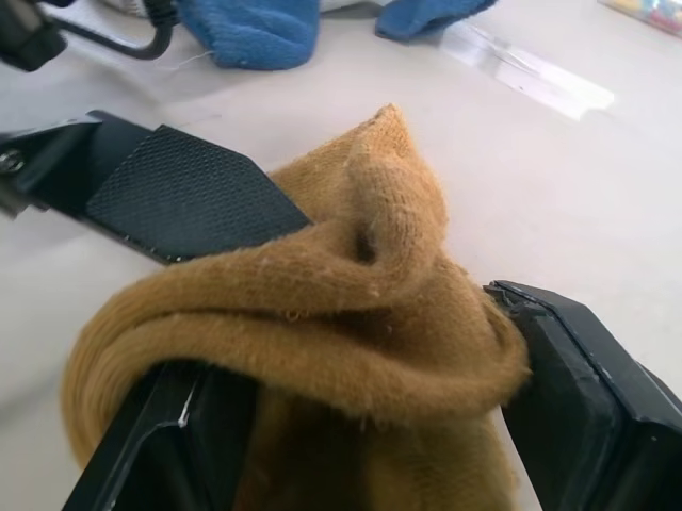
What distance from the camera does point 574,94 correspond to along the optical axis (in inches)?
9.95

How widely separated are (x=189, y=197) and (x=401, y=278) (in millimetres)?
53

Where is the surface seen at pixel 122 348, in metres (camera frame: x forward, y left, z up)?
(0.062, 0.032, -0.014)

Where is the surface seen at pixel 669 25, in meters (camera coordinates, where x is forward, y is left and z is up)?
(0.365, -0.295, 0.203)

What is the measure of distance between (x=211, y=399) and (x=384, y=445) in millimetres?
37

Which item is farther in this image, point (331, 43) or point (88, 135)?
point (331, 43)

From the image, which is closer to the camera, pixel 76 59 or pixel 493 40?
pixel 76 59

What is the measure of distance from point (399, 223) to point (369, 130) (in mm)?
47

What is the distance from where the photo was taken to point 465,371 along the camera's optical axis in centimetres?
6.6

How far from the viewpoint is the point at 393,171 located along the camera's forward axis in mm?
73

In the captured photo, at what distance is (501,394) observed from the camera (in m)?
0.065

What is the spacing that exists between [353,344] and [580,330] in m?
0.038

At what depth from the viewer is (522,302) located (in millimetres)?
80

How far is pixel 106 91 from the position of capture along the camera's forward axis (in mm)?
186

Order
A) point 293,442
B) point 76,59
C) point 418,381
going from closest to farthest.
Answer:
point 418,381 < point 293,442 < point 76,59

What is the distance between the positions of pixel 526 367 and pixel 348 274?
0.118 ft

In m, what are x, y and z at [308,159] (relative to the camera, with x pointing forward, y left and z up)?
(0.118, 0.007, 0.027)

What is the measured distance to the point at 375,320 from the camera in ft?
0.219

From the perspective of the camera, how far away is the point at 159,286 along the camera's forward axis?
0.062m

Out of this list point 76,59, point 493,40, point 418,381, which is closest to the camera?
point 418,381

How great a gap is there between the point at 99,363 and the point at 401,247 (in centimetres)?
5.0

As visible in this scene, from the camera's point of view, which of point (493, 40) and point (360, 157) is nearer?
point (360, 157)

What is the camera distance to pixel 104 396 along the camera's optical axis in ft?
0.213
